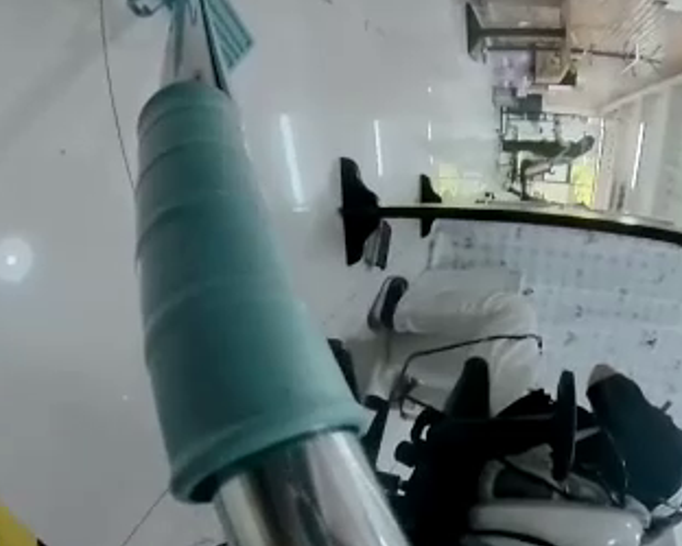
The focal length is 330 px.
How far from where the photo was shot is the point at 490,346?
0.73m

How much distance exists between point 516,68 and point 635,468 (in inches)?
166.76

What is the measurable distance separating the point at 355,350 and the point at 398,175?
63.7 centimetres

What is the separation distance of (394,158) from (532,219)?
2.023ft

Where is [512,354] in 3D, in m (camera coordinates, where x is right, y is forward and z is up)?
(0.402, 0.691, -0.183)

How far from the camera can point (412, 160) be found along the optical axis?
1292mm

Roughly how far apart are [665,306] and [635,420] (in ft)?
3.73

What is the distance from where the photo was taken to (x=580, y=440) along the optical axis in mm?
475

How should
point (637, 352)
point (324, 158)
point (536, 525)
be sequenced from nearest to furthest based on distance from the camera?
1. point (536, 525)
2. point (324, 158)
3. point (637, 352)

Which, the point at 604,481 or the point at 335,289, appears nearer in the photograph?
the point at 604,481

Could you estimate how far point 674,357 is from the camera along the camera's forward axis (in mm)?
1096

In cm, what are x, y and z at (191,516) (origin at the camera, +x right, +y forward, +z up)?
(-27.6, 45.4, -37.8)

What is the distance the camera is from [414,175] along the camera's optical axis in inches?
52.12

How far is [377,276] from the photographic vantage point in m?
1.08

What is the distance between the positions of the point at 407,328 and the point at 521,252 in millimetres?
776

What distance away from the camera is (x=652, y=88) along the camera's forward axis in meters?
3.14

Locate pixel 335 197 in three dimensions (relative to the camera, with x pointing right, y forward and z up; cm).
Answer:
(-1.6, 85.2, 18.6)

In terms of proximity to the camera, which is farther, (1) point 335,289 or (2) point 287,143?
(1) point 335,289

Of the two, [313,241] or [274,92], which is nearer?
[274,92]

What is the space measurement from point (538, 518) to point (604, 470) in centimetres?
17.9

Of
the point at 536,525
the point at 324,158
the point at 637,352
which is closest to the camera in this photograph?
the point at 536,525

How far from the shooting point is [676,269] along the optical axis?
1023 mm

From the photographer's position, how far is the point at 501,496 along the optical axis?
0.43 m
